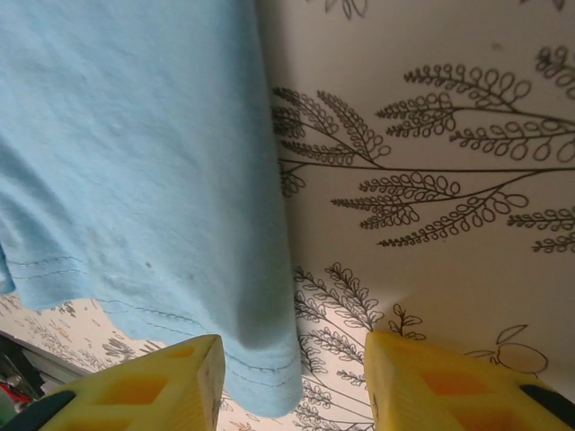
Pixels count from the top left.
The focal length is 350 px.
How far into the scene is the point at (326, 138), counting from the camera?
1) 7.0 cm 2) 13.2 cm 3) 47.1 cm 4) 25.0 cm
1)
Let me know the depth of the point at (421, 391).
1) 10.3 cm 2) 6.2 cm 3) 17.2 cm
2)
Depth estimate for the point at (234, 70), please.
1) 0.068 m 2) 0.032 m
1)
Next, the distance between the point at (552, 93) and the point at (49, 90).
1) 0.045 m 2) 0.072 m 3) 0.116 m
3)
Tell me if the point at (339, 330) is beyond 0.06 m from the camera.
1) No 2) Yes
2)
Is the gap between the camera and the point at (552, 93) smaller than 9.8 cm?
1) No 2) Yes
2)
